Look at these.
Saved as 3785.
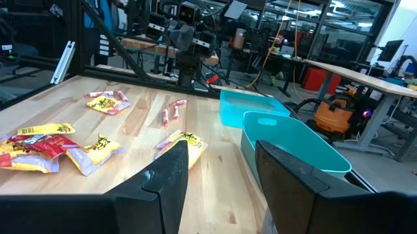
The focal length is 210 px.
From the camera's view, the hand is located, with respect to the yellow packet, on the right.
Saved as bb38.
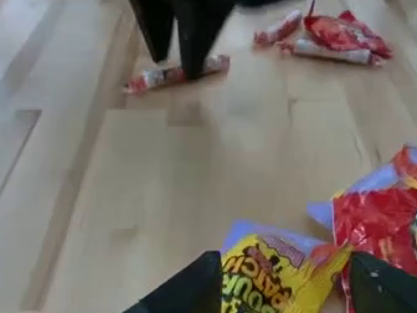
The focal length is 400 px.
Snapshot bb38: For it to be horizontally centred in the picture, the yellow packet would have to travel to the left.
